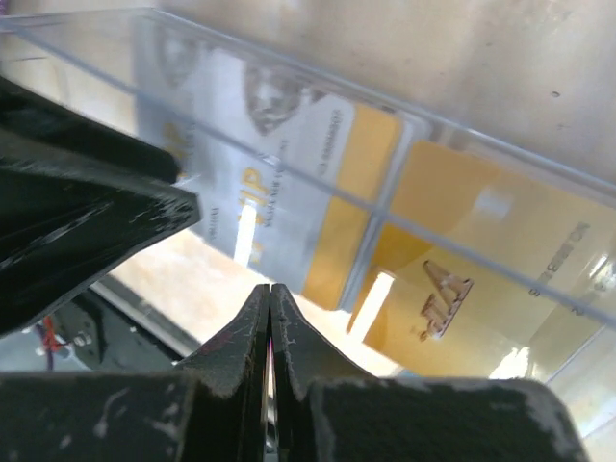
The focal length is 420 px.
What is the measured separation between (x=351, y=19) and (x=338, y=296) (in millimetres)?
99

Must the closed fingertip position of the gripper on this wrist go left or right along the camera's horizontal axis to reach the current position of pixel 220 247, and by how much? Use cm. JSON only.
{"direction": "left", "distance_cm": 2.8}

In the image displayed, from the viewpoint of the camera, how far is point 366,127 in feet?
0.43

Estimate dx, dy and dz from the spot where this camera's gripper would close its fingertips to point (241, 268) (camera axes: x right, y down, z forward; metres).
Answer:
(-0.021, -0.003, 0.061)

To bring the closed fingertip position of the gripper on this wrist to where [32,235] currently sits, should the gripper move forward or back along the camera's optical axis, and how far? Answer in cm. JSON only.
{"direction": "back", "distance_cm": 2.7}

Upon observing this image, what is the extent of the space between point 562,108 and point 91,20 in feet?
0.62

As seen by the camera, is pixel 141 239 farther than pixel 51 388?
Yes

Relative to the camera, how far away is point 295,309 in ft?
0.38

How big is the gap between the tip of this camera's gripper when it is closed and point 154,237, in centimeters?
4.8

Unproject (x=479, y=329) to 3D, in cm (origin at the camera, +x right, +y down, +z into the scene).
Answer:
(5.5, 3.2, 13.8)

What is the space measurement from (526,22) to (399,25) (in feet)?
0.11

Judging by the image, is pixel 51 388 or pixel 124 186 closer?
pixel 51 388

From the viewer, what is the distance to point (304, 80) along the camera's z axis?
14.0 cm

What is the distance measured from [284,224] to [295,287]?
0.101ft

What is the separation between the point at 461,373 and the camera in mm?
150

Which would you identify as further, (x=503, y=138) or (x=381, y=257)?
(x=381, y=257)

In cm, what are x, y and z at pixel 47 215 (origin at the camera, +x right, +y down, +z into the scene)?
(-8.0, -0.5, 12.2)

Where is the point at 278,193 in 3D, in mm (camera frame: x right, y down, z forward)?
(-12, -14, 159)

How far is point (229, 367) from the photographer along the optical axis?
0.08 meters

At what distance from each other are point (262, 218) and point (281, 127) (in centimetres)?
4.0

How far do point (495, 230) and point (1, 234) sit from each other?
14.3 cm

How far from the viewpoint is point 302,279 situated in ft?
0.57

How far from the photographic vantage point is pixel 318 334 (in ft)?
0.32

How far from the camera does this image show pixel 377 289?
0.500 feet

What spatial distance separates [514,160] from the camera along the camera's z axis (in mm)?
123

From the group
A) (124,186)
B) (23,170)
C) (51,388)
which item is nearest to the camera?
(51,388)

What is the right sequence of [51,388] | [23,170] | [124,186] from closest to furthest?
[51,388] → [23,170] → [124,186]
